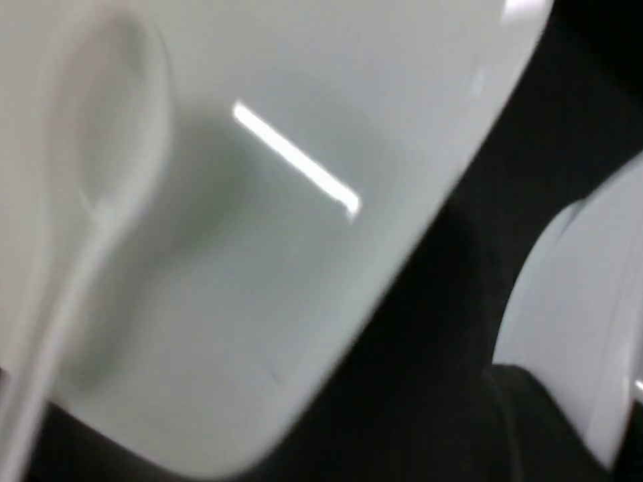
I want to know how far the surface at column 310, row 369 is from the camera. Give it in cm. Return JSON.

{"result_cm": 22.3}

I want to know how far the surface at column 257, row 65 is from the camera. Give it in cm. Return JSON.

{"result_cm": 21.3}

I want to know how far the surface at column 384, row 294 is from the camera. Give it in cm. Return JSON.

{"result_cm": 22.7}

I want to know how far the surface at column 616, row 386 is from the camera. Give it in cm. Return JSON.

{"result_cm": 9.4}

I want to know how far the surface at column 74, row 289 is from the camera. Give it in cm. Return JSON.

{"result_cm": 21.3}

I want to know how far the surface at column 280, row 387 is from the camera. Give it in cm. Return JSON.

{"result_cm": 22.2}

